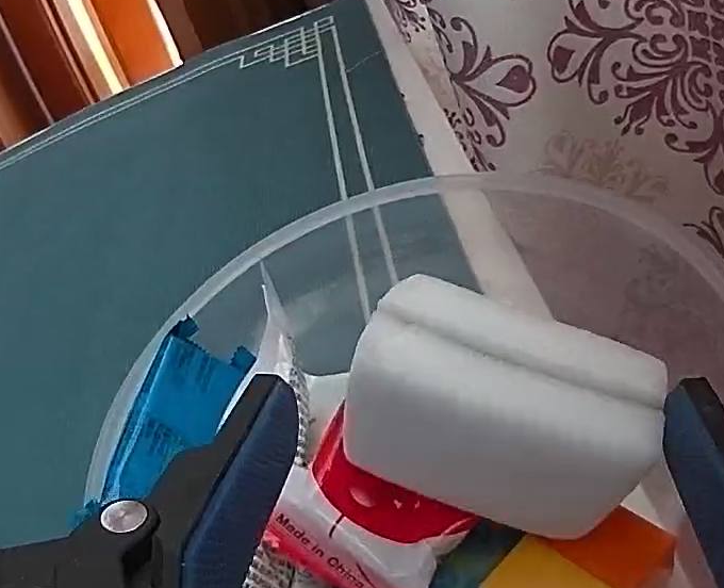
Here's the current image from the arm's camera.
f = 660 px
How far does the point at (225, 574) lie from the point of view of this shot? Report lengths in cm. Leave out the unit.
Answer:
8.4
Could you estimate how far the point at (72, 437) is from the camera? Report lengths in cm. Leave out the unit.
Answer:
28.1
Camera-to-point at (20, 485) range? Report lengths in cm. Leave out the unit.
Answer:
27.1
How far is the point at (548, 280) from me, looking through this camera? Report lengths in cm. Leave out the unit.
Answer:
24.2
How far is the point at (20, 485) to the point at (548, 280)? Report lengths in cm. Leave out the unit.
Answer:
25.5
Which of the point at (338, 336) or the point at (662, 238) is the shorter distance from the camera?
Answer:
point at (662, 238)
